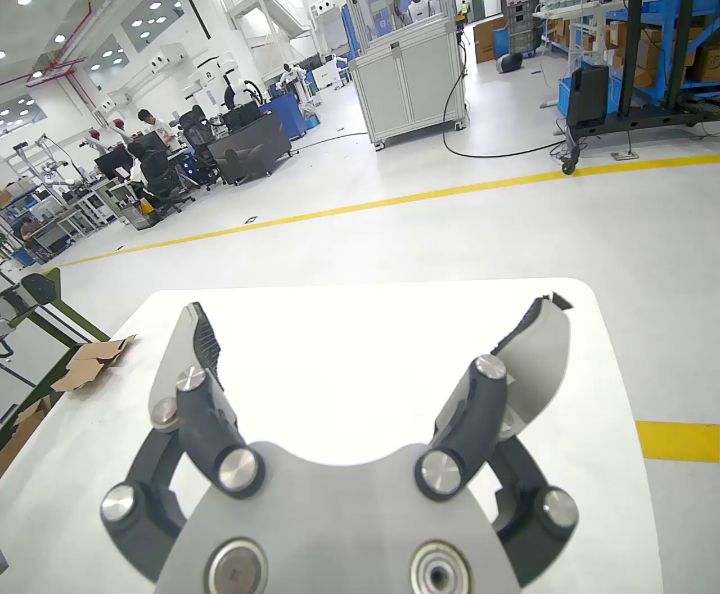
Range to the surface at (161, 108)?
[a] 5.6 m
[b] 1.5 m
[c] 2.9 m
[a]
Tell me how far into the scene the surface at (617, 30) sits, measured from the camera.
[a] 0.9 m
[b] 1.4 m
[b]
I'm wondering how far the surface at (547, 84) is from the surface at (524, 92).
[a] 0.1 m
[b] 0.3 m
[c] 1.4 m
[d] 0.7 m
[b]
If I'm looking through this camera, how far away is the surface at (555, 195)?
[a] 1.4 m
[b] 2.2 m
[a]
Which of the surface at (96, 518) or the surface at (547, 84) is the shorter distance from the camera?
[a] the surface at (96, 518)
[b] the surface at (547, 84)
[a]
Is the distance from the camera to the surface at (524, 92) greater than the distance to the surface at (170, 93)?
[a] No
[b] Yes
[a]
